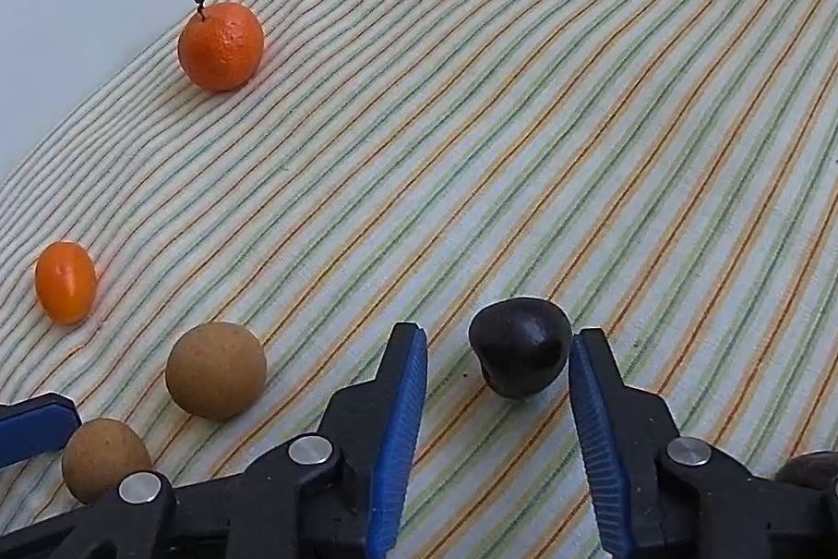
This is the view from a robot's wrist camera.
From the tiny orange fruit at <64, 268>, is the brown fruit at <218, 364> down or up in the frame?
down
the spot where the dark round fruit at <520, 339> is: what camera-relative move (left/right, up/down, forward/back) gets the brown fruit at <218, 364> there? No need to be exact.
right 7 centimetres / up 1 centimetre / back 0 centimetres
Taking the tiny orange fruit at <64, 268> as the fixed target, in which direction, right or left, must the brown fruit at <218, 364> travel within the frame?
left
